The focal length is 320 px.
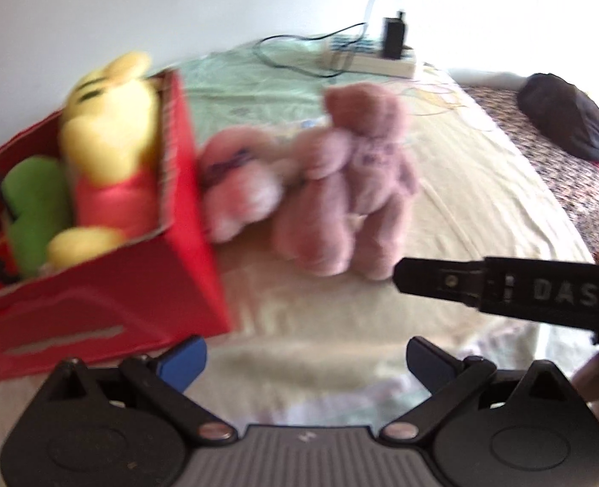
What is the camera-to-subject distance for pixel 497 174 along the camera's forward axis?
0.321 m

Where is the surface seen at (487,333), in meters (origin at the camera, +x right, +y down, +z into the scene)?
(0.155, 0.072, 0.218)

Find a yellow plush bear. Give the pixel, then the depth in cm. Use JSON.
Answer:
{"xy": [109, 149], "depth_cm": 14.0}

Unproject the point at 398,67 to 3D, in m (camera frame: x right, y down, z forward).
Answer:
(0.155, -0.286, 0.431)

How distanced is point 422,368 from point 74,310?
0.593 ft

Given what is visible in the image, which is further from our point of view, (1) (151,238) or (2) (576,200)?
(2) (576,200)

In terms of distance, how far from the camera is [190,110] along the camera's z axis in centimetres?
40.9

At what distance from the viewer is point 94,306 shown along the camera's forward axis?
14.6 cm

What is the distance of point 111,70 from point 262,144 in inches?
5.36

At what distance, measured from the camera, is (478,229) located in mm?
277

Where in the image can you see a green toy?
[36, 209]

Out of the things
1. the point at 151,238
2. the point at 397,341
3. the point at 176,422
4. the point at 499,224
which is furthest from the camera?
the point at 499,224

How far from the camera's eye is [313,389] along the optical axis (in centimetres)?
20.4

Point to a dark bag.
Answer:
[572, 120]

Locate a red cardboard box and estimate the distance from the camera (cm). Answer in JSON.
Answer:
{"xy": [100, 311], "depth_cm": 15.3}

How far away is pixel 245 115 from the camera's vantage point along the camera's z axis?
0.390 meters

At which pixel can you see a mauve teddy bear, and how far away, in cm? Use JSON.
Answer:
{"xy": [351, 183], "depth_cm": 21.6}

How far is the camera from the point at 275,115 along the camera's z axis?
38.5 centimetres

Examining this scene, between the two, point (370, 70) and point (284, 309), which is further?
point (370, 70)

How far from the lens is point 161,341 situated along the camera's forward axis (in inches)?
8.15

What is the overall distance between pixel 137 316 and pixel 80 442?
0.136m

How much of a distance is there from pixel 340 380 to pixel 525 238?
241 mm
